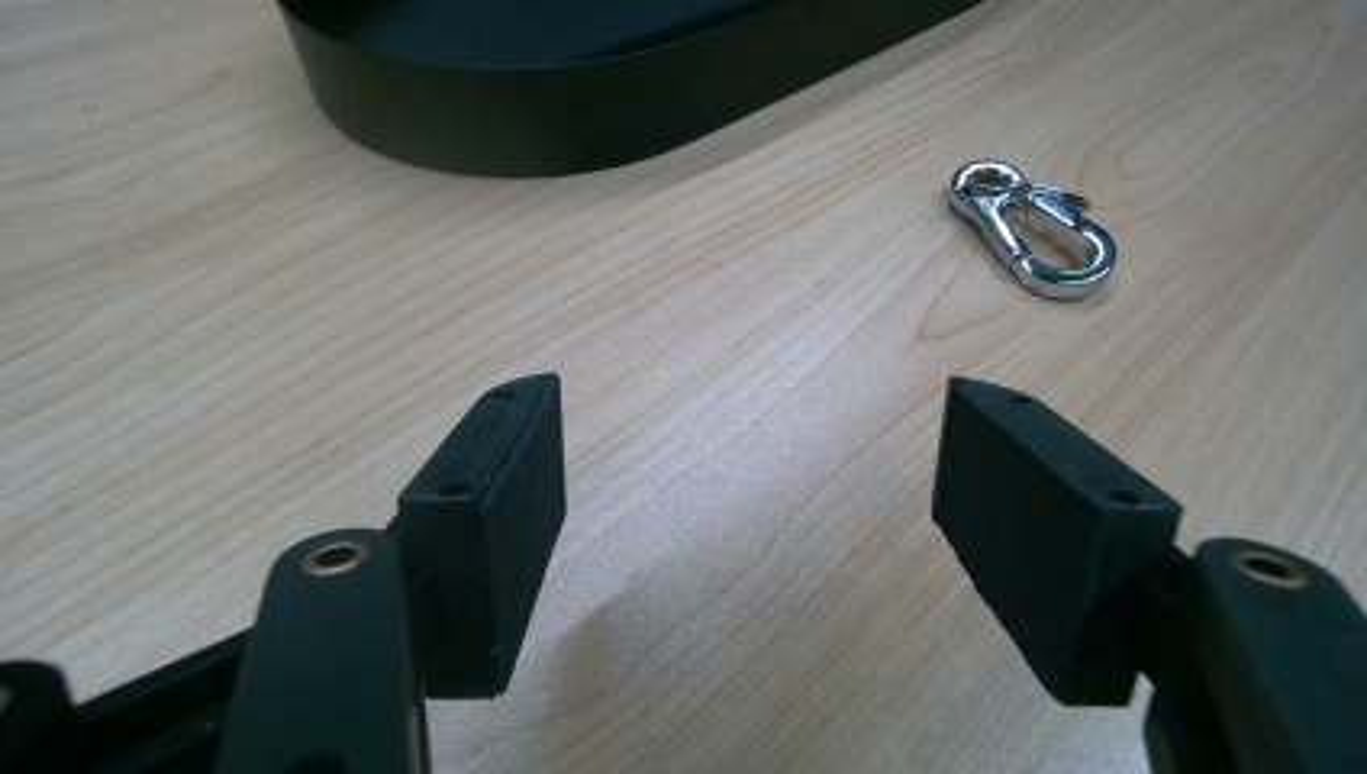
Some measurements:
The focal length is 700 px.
Width of the silver clasp at pixel x=1030, y=227 greater than 6 centimeters?
A. Yes
B. No
Answer:
B. No
